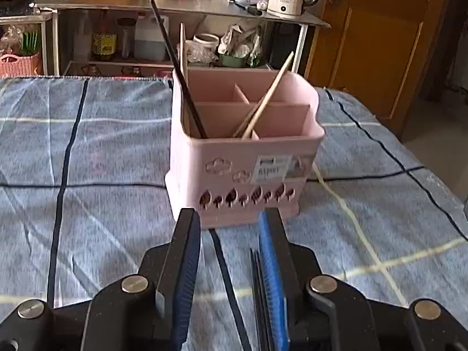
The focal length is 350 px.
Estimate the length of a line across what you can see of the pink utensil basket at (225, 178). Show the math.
Physical size ~ 17.2 cm
Edges: (242, 223), (246, 69)
Size in the image = sqrt((246 - 242)**2 + (223 - 69)**2) = 154 px
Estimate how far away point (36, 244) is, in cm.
28.8
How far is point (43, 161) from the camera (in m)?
0.395
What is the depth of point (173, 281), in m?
0.083
